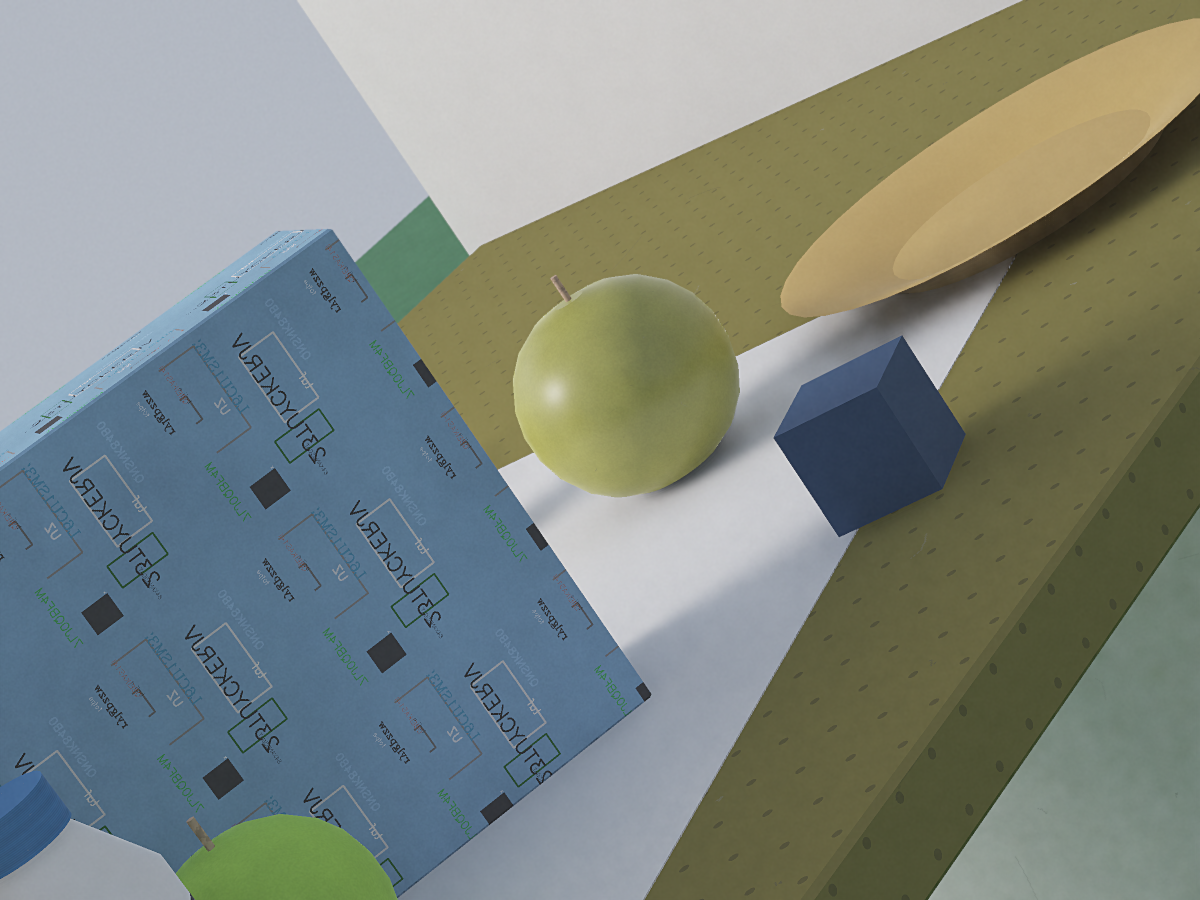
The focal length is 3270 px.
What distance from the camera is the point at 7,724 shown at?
3.044 feet

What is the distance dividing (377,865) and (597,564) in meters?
0.271

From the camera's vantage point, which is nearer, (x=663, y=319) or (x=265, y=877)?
(x=265, y=877)

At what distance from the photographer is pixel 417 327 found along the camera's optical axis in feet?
5.674

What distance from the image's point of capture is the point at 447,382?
5.133 feet

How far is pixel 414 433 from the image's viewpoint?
963 millimetres

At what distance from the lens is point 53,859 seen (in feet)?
2.673

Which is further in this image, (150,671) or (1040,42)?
(1040,42)

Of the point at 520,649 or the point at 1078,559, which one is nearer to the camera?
the point at 1078,559

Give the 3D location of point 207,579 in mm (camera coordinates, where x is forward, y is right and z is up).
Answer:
(945, -113, -37)

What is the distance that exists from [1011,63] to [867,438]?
489mm

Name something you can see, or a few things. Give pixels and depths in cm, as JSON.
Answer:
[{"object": "plate", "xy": [1003, 176], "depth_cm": 126.8}]

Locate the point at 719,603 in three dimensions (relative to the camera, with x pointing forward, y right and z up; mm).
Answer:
(1032, 38, -48)

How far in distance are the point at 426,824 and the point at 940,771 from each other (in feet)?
0.628

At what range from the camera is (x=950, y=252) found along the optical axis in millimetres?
1217

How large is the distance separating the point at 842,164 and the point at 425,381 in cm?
54.5

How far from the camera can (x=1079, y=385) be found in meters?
1.012

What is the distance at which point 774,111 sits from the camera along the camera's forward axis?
5.469 ft
